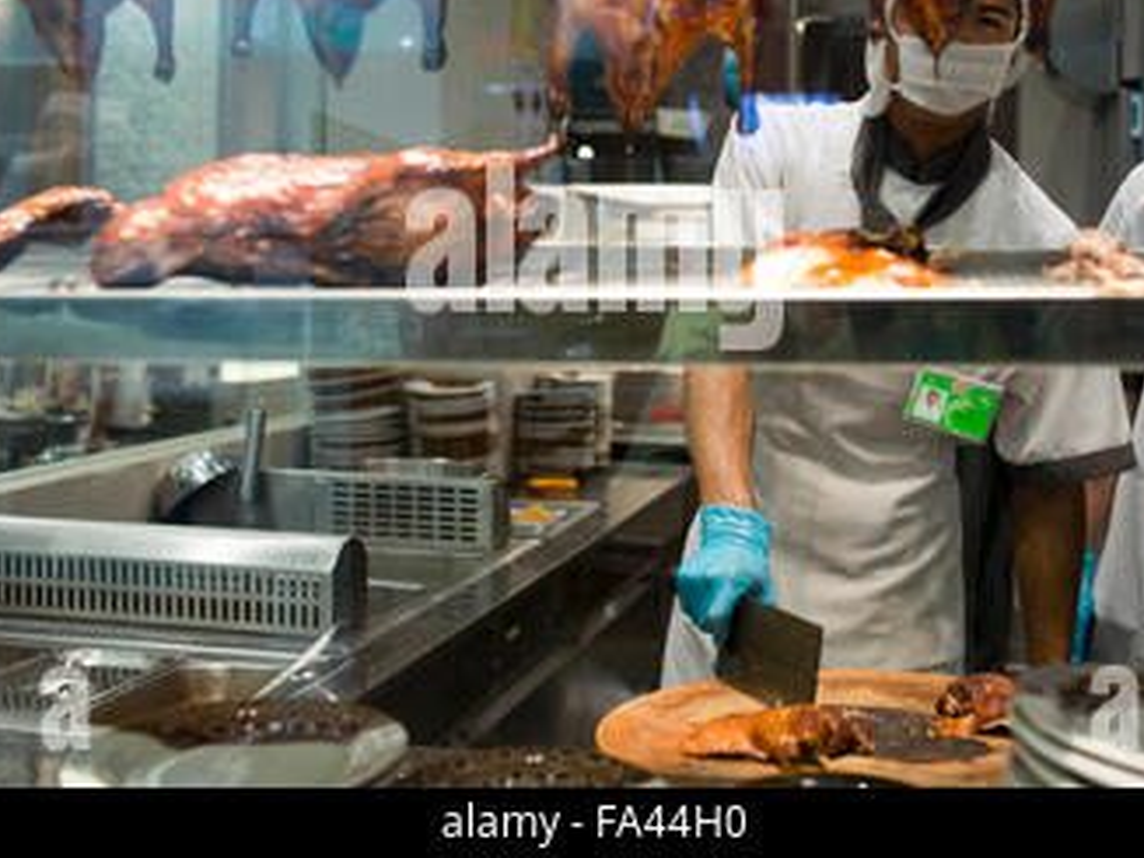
Operator: Which is larger when measured along its greatest length, the white plate near <236, 761> or the chopped meat on board near <781, 737>?
Robot: The white plate is physically larger.
Operator: How far is the chopped meat on board near <781, 737> from where the picture was taken (metres)?
Robot: About 1.69 m.
Operator: Give me the depth of the roast duck carcass near <281, 222>. In metres, please.
Robot: It's 1.58 m away.
Operator: Please compare the white plate near <236, 761> and the white face mask near <956, 68> and say which is nearer to the camera.
Robot: It looks like the white plate is nearer.
